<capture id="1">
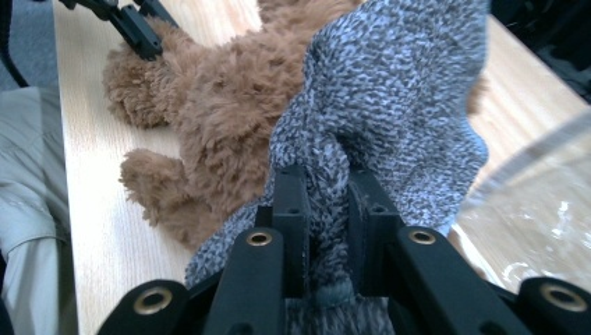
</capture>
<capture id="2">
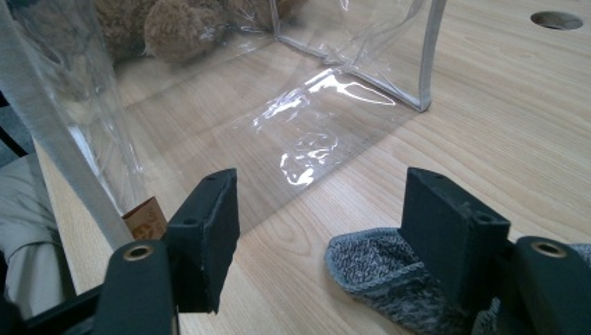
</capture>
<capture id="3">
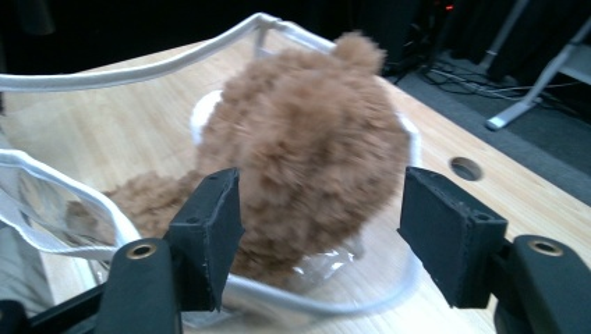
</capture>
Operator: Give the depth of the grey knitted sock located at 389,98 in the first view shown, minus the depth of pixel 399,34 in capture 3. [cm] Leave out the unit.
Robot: -153.1
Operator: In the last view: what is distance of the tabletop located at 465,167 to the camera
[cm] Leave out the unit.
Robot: 45.6
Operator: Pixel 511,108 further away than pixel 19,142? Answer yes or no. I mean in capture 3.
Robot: yes
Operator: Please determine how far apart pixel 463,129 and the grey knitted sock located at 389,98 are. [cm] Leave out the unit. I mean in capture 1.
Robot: 6.0
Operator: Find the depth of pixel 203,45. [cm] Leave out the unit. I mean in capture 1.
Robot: 32.3
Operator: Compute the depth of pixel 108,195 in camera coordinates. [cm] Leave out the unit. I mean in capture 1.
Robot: 22.0
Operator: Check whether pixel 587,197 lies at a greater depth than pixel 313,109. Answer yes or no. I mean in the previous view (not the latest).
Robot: no
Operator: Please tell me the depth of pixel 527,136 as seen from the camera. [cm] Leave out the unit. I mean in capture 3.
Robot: 158.1
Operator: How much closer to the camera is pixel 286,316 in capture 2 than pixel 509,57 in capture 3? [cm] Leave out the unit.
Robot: 169.0
